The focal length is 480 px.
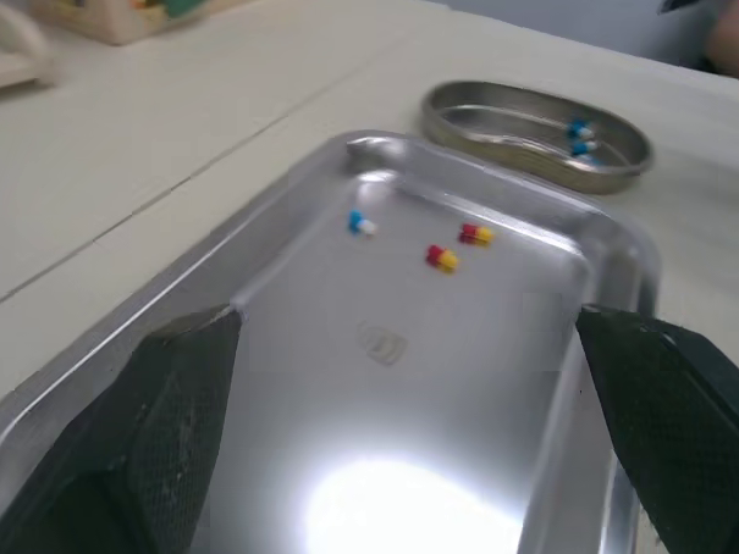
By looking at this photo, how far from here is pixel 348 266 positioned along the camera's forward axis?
0.867 ft

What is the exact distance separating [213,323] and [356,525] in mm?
117

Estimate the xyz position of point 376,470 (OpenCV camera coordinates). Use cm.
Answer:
(0.3, 7.4, 18.4)

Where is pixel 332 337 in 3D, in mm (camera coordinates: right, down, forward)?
(-17, 29, 228)

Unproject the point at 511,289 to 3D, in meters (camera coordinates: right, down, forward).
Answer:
(0.078, 0.007, 0.265)

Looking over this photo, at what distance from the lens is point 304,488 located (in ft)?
0.58

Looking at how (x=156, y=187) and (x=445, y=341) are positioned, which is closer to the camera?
(x=445, y=341)

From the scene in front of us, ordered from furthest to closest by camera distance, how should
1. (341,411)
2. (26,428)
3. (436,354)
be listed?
1. (436,354)
2. (341,411)
3. (26,428)

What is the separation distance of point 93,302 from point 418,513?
17.5 centimetres

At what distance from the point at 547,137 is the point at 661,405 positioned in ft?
1.20

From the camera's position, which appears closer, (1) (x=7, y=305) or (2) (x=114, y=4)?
(1) (x=7, y=305)

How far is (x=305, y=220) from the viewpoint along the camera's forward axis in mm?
284

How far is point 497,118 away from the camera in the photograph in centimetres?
41.3

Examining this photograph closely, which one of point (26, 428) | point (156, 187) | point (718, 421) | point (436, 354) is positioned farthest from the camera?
point (156, 187)

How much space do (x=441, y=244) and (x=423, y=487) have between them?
14.6 centimetres

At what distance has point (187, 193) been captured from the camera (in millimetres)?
296

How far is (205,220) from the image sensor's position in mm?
280

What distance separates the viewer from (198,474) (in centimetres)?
7.7

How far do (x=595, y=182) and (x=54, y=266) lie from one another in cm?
33.4

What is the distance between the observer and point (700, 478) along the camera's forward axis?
0.217 ft

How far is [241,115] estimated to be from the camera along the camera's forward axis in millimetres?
373

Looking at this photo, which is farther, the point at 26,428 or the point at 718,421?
the point at 26,428

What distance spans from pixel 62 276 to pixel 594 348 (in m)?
0.24
